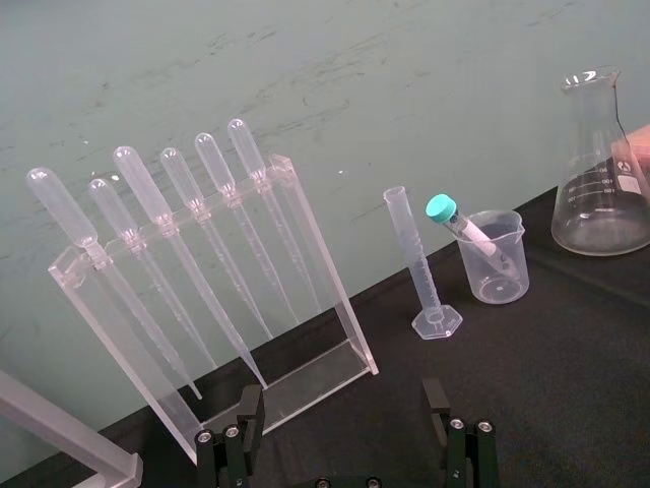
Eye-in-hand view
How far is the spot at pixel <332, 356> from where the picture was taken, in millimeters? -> 344 mm
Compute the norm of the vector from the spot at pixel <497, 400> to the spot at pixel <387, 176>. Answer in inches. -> 17.7 in
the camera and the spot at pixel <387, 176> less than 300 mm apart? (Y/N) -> N
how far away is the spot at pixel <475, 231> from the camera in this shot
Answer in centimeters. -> 31.3 cm
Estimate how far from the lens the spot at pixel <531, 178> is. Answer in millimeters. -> 748 mm
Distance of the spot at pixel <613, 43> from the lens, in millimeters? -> 705 mm
